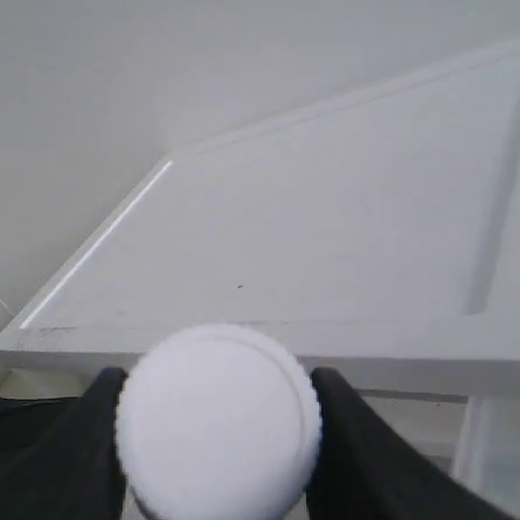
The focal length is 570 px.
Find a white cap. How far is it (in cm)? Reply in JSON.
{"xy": [217, 432], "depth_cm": 9.6}
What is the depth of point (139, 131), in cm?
54.8
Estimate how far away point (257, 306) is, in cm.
26.4
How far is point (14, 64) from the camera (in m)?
0.56
